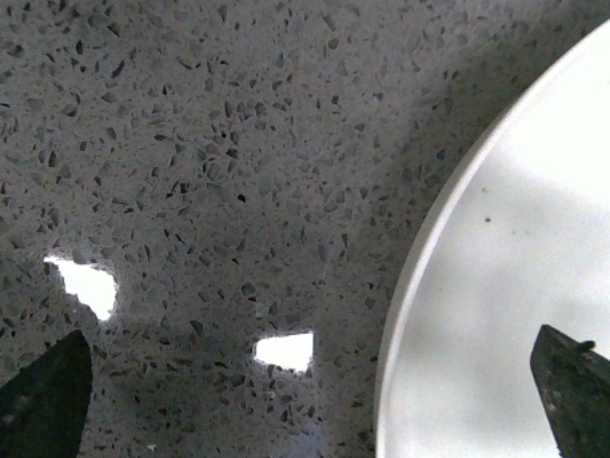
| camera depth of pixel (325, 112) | 11.0 cm |
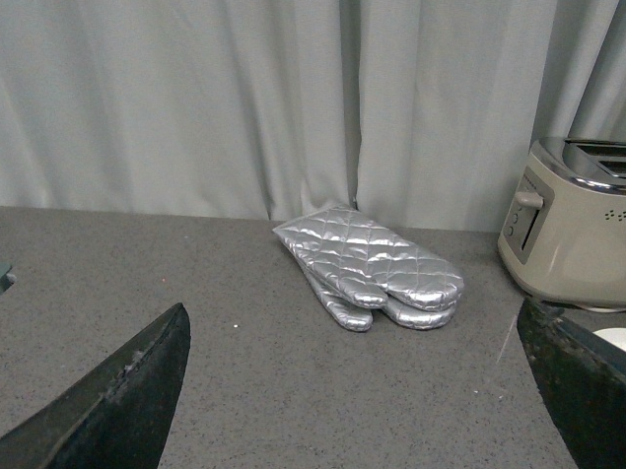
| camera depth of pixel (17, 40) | 56.9 cm |
